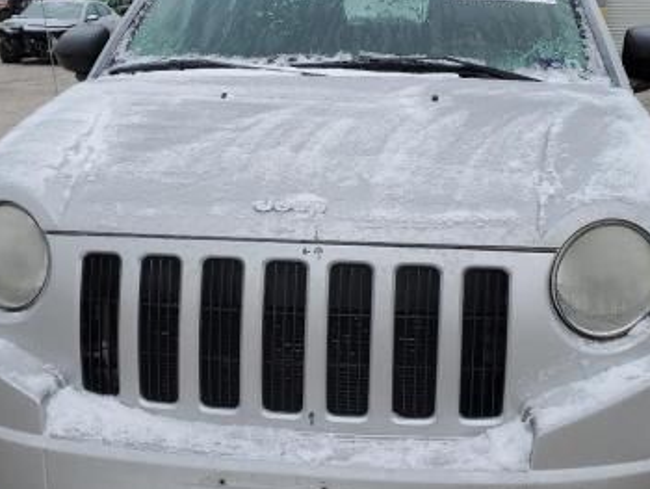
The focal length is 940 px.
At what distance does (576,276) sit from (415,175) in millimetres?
440

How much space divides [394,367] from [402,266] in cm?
22

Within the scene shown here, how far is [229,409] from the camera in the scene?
2.05 m

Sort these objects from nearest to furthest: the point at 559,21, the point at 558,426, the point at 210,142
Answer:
the point at 558,426 < the point at 210,142 < the point at 559,21

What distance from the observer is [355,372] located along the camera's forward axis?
2.02 metres

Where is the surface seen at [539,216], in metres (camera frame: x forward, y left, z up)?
(2.08, -0.47, 0.06)

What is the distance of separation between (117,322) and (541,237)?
944 mm

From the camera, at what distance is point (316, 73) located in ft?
9.99

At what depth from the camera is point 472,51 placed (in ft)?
10.4

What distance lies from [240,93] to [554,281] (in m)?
1.19

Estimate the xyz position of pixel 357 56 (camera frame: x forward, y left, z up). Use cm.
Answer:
(318, -11, 63)

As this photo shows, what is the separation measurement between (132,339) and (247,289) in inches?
11.4

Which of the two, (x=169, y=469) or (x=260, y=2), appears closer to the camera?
(x=169, y=469)

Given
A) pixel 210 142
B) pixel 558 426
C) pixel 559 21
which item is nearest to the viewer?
pixel 558 426

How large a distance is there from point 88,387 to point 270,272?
0.50m

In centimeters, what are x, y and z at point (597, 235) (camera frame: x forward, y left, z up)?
(208, -59, 2)

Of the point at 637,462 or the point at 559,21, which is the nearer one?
the point at 637,462

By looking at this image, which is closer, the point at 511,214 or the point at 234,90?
the point at 511,214

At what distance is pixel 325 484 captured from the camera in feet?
6.30

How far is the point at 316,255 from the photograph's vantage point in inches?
79.0

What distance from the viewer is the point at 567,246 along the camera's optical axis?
6.69 ft

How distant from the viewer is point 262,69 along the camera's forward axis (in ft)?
10.1

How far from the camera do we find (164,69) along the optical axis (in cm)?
316
